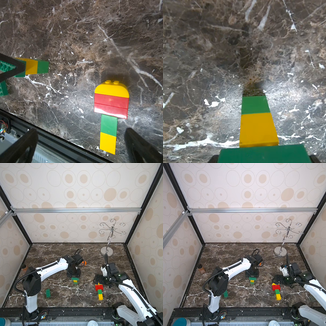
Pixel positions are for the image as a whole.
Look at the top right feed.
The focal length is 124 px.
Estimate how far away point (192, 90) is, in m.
0.153
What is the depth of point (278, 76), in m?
0.159
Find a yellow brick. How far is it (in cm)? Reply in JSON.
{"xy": [257, 129], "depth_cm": 11.3}
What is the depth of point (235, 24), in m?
0.131
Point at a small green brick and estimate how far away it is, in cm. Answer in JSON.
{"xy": [254, 104], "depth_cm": 14.7}
